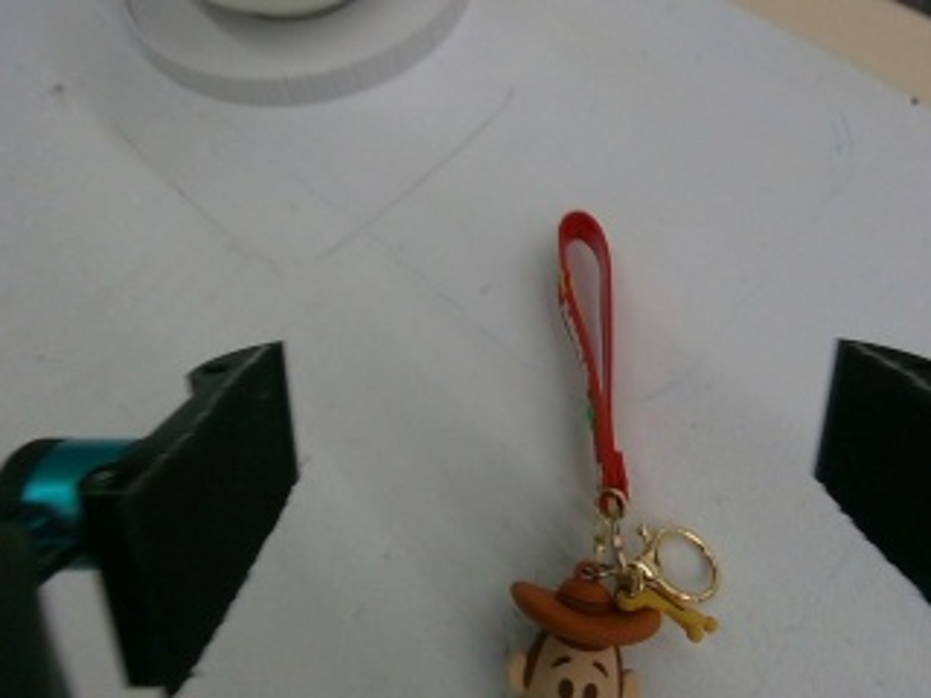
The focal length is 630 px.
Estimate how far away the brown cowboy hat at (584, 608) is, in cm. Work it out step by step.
Physical span ≈ 1.7 cm
Endpoints: (564, 638), (600, 585)
Span in the image = sqrt((600 - 564)^2 + (638 - 585)^2) = 64 px
Distance = focal length * physical span / span in the image = 630 * 1.7 / 64 = 16.7 cm
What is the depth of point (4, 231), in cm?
25.4
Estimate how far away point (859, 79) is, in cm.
27.4
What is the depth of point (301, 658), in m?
0.186
